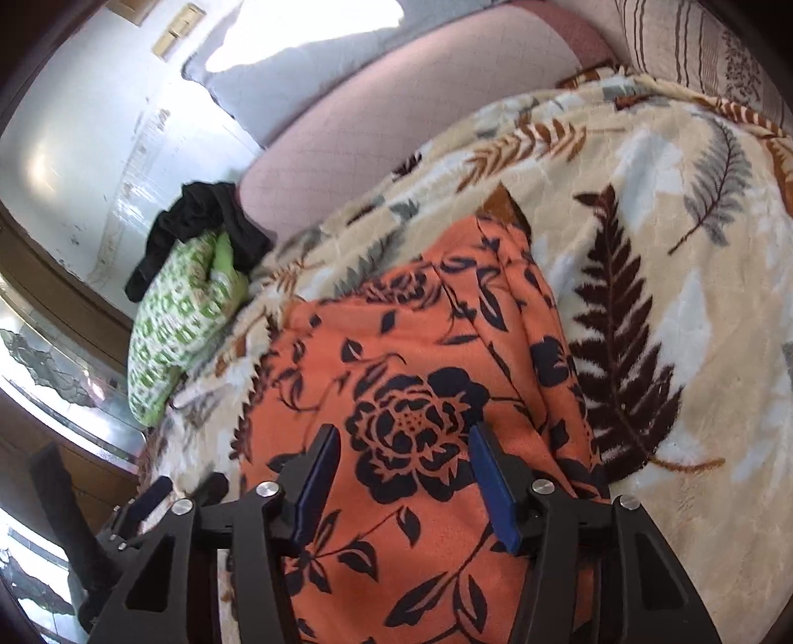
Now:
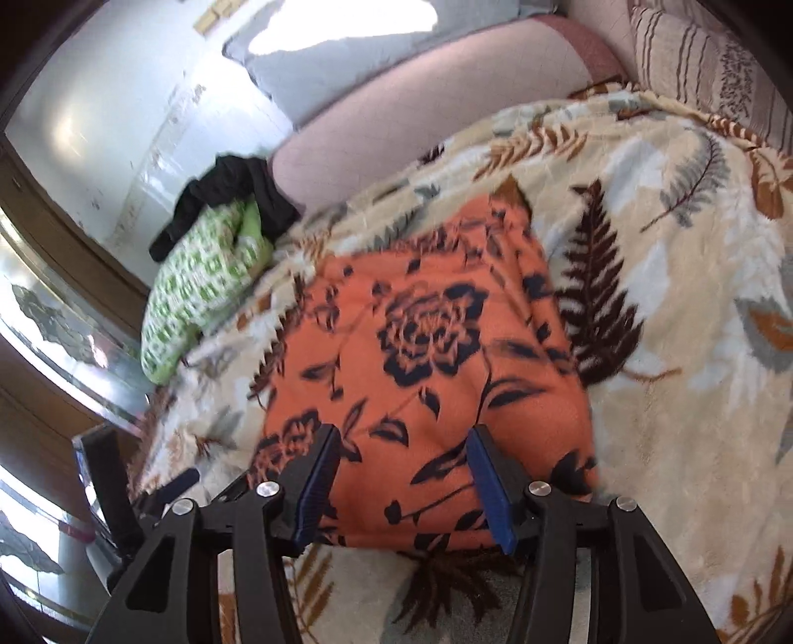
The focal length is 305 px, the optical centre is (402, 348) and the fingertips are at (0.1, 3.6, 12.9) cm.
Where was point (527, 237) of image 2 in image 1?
[530, 277]
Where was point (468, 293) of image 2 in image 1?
[458, 378]
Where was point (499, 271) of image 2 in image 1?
[498, 346]
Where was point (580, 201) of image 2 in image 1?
[591, 217]
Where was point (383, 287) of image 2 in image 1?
[354, 350]
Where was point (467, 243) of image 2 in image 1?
[453, 293]
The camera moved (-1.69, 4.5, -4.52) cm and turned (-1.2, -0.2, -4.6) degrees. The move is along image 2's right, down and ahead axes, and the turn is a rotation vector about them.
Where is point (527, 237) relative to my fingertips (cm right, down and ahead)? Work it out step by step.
Match in image 1: (530, 277)
Lens distortion: too large to triangulate
Estimated depth ≈ 19.9 cm
Right of the camera ≈ 9.1 cm
Down from the camera ≈ -8.1 cm
From the fingertips = (right, down, depth) - fingertips = (9.1, -8.1, 19.9) - (0.1, 3.6, 12.9) = (9.0, -11.7, 7.0) cm
Would closing now pinch that exact spot? no
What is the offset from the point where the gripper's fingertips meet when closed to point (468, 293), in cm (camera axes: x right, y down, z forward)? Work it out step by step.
Match in image 1: (458, 378)
Lens distortion: small
Without the rotation = (458, 378) rotated by (1.2, 0.2, 4.6) degrees = (457, 376)
Disparity in y = 376 - 293 = 83 px
Pixels from centre = 376 - 348 = 28 px
Depth = (focal length × move down - pixels from centre × move ahead) / disparity = (305 × 4.5 - 28 × (-4.52)) / 83 = (1372.5 - (-126.56)) / 83 = 1499.06 / 83 = 18.1 cm
Right of the camera ≈ 4.0 cm
Down from the camera ≈ -3.4 cm
From the fingertips = (right, down, depth) - fingertips = (4.0, -3.4, 18.1) - (0.1, 3.6, 12.9) = (3.9, -7.0, 5.2) cm
Would closing now pinch that exact spot? no
